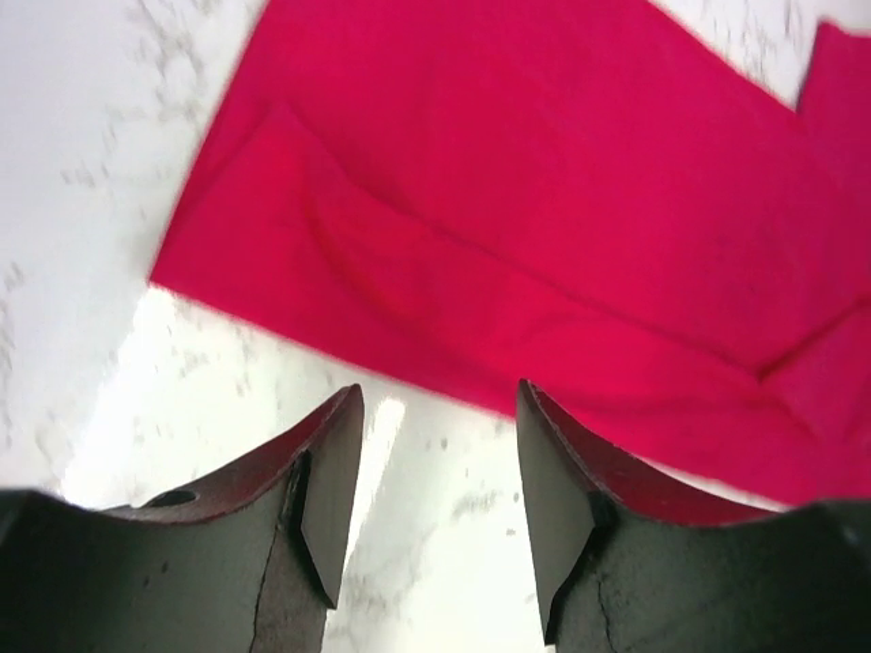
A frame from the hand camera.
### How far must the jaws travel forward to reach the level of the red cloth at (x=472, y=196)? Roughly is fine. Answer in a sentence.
The forward distance from the fingertips along the gripper's axis to the red cloth at (x=472, y=196) is 8 in.

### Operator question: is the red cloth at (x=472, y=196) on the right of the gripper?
Yes

